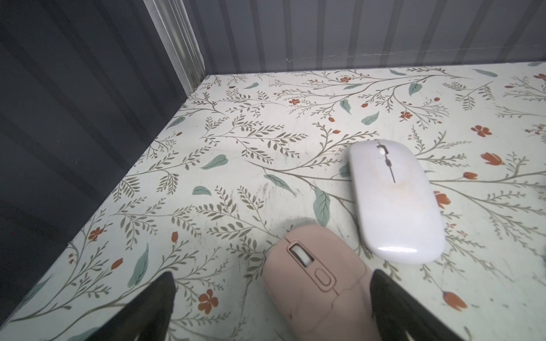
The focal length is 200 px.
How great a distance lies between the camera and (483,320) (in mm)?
119

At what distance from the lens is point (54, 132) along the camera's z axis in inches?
9.03

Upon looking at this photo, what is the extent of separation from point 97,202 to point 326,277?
323 millimetres

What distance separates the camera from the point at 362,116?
25.0 centimetres

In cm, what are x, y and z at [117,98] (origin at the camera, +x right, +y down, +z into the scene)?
(-23.7, -10.4, 29.7)

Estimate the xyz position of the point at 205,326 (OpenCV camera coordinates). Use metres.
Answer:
(-0.046, 0.100, 0.134)

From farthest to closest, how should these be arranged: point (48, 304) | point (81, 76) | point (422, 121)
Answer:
point (81, 76)
point (422, 121)
point (48, 304)

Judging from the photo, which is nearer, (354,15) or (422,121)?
(422,121)

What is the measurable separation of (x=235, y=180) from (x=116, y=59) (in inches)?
10.47

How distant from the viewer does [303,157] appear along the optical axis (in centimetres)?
21.9

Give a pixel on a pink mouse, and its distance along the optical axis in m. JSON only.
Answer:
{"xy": [318, 285], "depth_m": 0.111}

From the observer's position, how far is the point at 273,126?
26.1 centimetres

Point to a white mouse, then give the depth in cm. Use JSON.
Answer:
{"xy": [394, 199], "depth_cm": 15.0}

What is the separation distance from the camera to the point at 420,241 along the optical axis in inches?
5.30

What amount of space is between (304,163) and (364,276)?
121 millimetres

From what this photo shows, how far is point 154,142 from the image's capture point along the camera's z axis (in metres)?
0.274

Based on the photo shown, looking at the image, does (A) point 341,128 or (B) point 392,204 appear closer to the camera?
(B) point 392,204

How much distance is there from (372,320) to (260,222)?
0.337 feet

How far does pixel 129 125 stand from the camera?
31.8 centimetres
